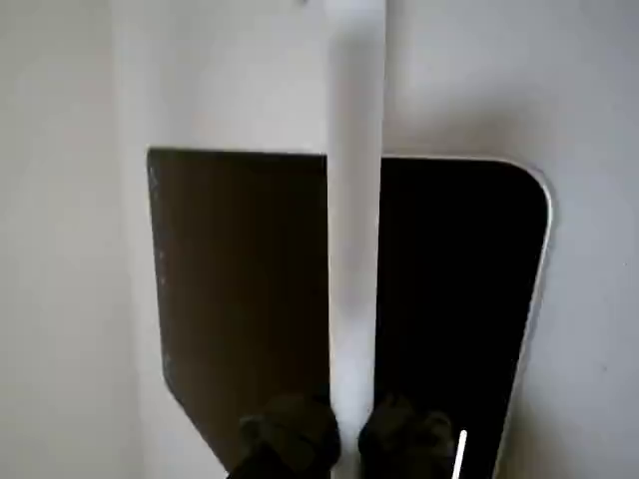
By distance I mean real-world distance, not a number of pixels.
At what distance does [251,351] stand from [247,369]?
1.3 centimetres

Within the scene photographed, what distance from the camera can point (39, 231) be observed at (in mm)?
366

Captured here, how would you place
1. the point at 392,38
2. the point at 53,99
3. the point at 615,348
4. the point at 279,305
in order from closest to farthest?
1. the point at 615,348
2. the point at 392,38
3. the point at 279,305
4. the point at 53,99

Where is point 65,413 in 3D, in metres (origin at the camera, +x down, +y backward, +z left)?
(0.187, -0.429, 0.279)

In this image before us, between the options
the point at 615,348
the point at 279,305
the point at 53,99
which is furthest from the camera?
the point at 53,99

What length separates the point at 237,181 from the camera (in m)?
0.159

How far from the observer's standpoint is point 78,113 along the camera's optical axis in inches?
13.97

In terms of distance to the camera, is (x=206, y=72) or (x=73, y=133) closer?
(x=206, y=72)

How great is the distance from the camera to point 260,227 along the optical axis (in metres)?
0.152

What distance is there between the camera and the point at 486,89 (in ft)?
0.254

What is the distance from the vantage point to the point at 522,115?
0.239 ft

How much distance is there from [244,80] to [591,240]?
148 millimetres

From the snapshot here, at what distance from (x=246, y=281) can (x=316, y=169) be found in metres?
0.074

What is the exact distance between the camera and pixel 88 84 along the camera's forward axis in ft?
1.146

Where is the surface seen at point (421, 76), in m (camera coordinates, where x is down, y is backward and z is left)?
(-0.047, -0.088, -0.033)

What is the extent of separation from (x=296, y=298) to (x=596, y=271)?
9.3 cm

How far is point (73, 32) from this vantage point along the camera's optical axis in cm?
32.8

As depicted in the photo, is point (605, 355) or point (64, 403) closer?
point (605, 355)

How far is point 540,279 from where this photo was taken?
0.244ft

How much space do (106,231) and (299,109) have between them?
1.096ft

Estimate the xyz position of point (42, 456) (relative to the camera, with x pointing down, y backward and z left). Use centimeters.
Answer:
(23.8, -42.2, 30.5)

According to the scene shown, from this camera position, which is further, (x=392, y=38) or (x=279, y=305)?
(x=279, y=305)

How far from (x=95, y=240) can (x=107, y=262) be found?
2.8 centimetres
